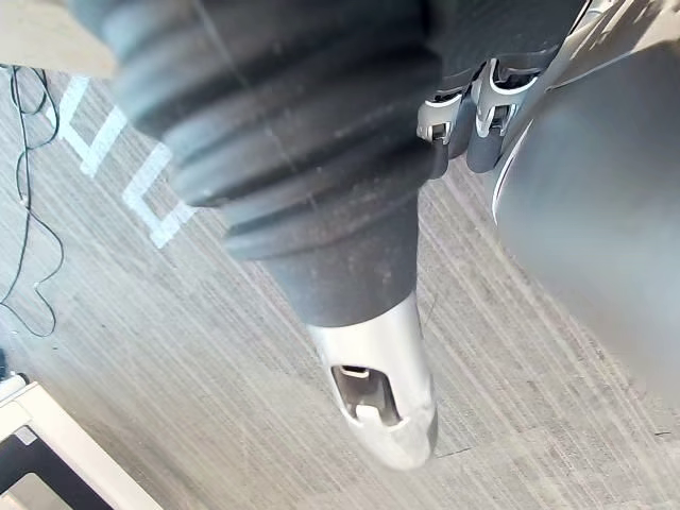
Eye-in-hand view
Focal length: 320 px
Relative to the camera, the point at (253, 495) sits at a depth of 113.1cm.
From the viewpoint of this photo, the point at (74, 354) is 116.7cm away.
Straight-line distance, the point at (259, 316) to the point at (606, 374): 74.9cm.
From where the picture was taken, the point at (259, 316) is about 82.5cm away.
